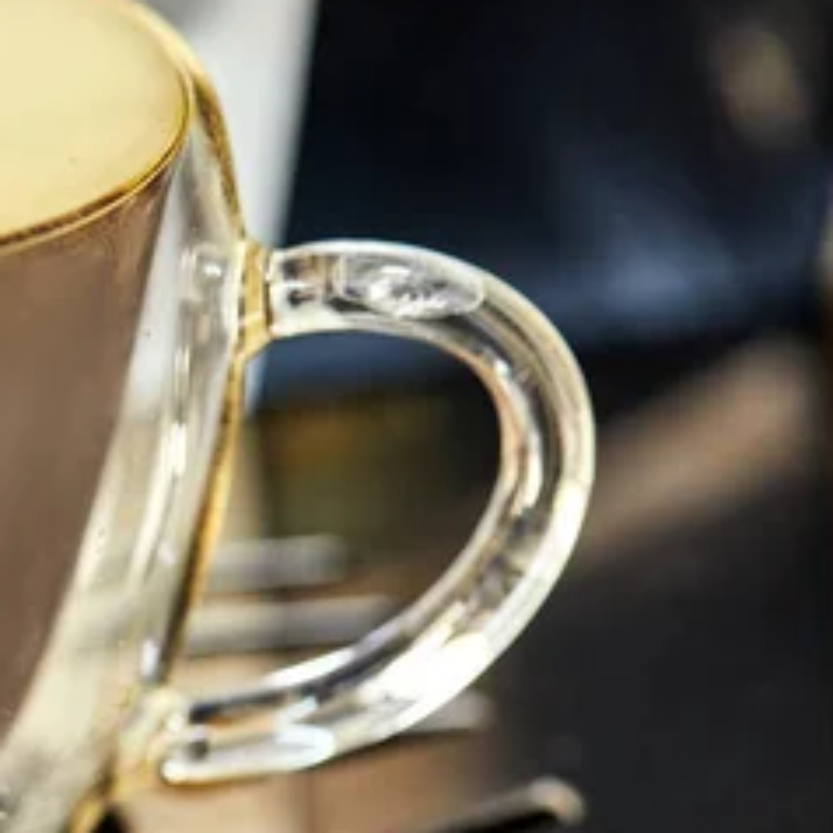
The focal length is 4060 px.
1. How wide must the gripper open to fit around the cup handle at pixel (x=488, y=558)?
roughly 3.4 centimetres
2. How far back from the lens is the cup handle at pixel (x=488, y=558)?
roughly 35.9 centimetres
